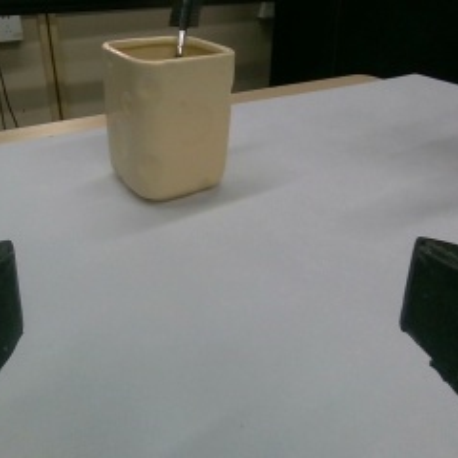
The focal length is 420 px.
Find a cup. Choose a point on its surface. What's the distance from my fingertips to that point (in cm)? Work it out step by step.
Where the fingertips would meet: at (206, 256), depth ≈ 11.4 cm
Cup: at (168, 90), depth ≈ 27.7 cm
Ahead = object depth − fingertip depth = 27.7 − 11.4 = 16.3 cm
Right of the fingertips ≈ -1.1 cm
Down from the fingertips ≈ -10.0 cm
Total distance = √(ahead² + right² + down²) = √(16.3² + (-1.1)² + (-10.0)²) = 19.2 cm
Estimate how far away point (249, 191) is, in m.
0.348
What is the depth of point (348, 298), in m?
0.243
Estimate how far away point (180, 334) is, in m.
0.221
